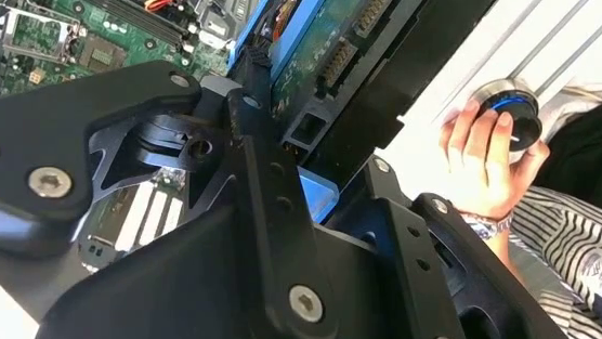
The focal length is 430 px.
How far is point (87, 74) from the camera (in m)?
0.454
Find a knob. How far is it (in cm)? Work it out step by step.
Pixel: (509, 96)
Endpoints: (489, 83), (536, 139)
Size in the image = sqrt((536 - 489)^2 + (139 - 83)^2) = 73 px
Real size: about 7.4 cm
Depth = focal length * real size / size in the image = 430 * 7.4 / 73 = 43.6 cm
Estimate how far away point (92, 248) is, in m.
0.416
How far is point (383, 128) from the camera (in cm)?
11.8
